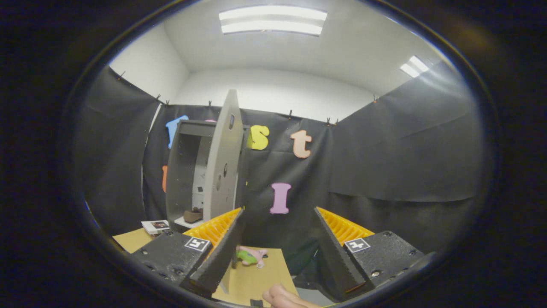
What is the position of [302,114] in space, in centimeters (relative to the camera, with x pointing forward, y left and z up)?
(133.5, -25.7, 48.1)

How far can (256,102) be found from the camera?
134.5 centimetres

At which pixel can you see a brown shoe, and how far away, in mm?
(193,214), 610 mm

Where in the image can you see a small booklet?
(155, 226)

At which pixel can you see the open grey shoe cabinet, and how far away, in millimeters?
[187,171], 734 millimeters

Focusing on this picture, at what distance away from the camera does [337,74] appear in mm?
1456

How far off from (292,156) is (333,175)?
1.272ft

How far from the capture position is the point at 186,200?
0.714m

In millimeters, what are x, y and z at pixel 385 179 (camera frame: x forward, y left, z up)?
(585, -610, -152)

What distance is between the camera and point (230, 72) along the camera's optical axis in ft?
4.777

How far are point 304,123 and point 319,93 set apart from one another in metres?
0.712

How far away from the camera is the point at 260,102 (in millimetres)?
1350

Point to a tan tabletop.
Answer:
(256, 278)

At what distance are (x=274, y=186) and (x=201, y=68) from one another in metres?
2.127

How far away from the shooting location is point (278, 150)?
3.442 feet

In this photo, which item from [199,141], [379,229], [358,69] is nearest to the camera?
[379,229]

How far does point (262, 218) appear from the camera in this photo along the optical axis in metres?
0.954

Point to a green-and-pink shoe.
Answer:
(250, 257)

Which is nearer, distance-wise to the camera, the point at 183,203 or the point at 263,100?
the point at 183,203

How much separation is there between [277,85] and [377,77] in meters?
1.526

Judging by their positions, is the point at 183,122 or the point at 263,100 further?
the point at 263,100

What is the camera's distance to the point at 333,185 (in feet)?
3.320
